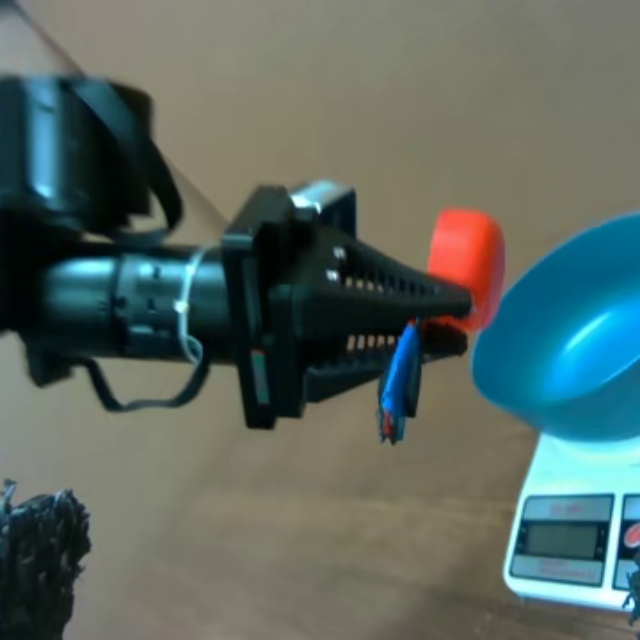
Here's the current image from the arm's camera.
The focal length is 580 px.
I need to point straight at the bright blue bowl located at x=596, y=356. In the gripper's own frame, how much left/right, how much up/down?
right 16.3 centimetres; down 12.8 centimetres

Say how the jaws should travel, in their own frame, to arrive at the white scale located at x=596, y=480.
right 14.0 centimetres; down 17.0 centimetres; forward 21.2 centimetres

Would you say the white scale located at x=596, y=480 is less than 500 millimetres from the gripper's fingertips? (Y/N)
Y

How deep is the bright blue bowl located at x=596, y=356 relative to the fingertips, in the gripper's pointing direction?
29.7 centimetres

